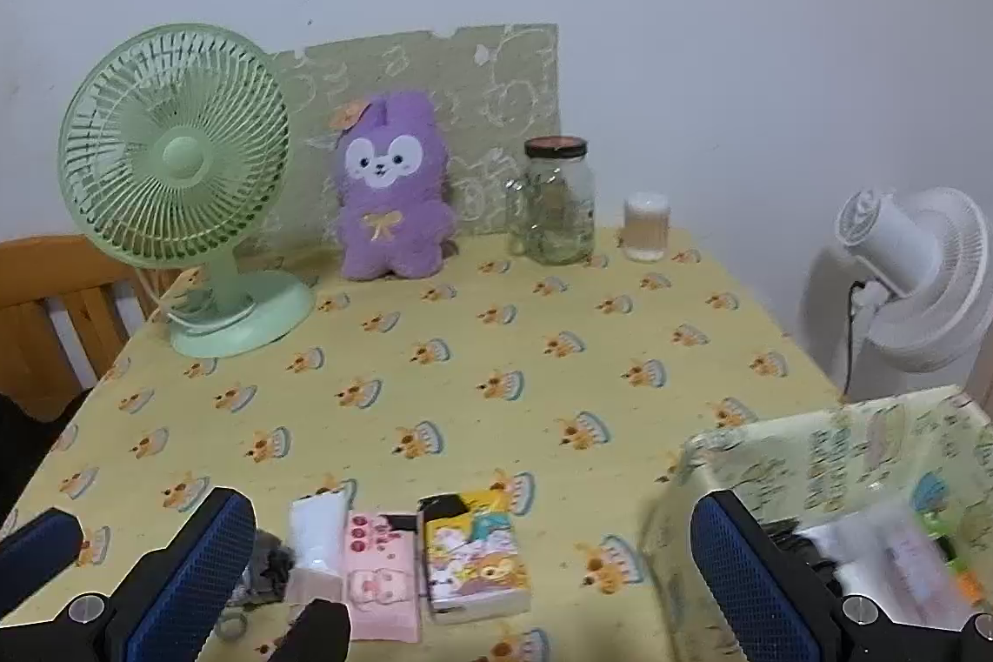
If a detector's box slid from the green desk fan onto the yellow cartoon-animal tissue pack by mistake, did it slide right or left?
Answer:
right
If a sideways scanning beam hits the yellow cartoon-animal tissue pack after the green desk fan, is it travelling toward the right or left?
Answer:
right
